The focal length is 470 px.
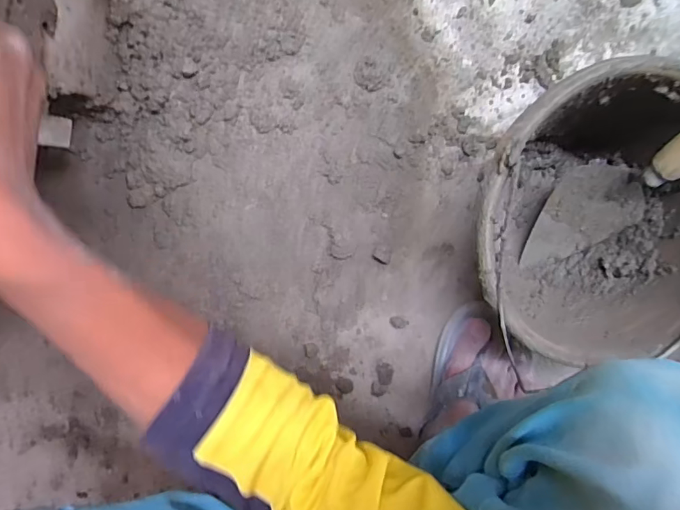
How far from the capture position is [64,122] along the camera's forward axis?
439mm

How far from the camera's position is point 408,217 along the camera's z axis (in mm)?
529

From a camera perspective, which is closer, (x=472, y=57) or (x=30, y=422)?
(x=472, y=57)

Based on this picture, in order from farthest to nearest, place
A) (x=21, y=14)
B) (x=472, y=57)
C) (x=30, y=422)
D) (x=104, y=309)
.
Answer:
(x=30, y=422) → (x=472, y=57) → (x=21, y=14) → (x=104, y=309)

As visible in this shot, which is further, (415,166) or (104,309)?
(415,166)

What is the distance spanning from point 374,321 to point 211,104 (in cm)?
30.4

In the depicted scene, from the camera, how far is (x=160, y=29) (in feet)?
1.646

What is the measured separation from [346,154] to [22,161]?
344mm

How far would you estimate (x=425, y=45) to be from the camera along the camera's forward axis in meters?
0.501

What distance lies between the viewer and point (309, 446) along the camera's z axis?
0.895ft

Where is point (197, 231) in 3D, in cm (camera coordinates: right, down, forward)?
(-16.4, -2.7, 54.5)

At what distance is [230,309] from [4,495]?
0.378 metres

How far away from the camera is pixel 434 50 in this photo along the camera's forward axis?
501 mm

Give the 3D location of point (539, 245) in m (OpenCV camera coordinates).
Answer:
(0.211, -0.010, 0.492)

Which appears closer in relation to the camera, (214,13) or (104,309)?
(104,309)

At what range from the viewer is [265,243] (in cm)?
54.7

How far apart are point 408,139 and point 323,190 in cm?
11.0

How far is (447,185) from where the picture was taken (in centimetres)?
51.8

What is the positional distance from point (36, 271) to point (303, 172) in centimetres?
34.6

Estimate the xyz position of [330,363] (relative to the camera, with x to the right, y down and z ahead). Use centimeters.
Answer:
(-1.1, 13.0, 56.6)

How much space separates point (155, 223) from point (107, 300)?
0.330 meters

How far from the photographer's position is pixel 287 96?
20.45 inches

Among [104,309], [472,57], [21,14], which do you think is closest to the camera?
[104,309]
